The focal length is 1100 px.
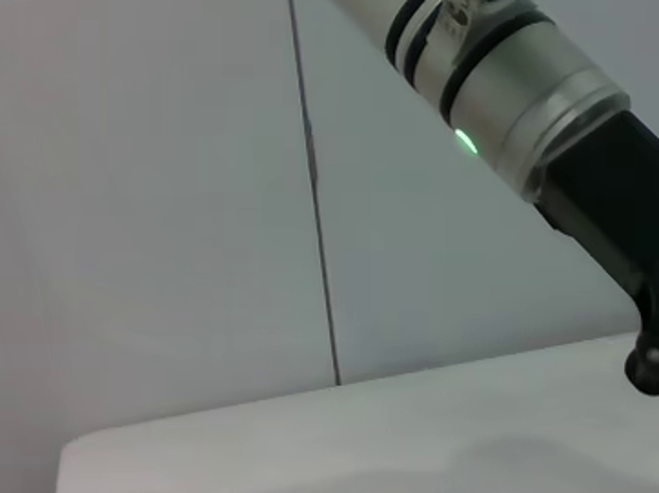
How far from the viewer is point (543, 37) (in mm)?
443

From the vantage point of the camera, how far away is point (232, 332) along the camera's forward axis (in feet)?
2.799

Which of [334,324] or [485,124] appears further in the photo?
[334,324]

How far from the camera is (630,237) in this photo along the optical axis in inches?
16.50

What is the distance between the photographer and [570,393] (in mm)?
790

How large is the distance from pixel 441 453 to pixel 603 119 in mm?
323

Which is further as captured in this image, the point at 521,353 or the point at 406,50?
the point at 521,353

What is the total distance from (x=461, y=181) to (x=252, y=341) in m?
0.208

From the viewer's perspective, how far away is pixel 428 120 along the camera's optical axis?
862 millimetres

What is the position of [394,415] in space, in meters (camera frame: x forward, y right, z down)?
(0.782, 0.046, 0.120)

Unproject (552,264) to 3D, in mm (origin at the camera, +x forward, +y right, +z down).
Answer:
(914, 187, 16)

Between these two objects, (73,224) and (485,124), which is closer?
(485,124)

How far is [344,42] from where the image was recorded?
32.90 inches

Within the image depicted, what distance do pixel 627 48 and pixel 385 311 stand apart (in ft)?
0.981

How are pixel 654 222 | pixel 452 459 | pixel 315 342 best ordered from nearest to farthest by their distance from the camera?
pixel 654 222 < pixel 452 459 < pixel 315 342

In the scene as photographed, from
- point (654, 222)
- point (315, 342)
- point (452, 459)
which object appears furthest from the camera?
point (315, 342)

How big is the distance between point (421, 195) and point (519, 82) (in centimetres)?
43.6

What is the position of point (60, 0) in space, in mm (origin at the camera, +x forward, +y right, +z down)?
(785, -184, -170)

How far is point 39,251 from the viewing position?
2.656 ft

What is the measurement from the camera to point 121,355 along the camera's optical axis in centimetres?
83.5

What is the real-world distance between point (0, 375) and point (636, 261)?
537 mm

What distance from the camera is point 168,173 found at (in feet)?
2.698

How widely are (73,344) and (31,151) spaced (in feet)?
0.466
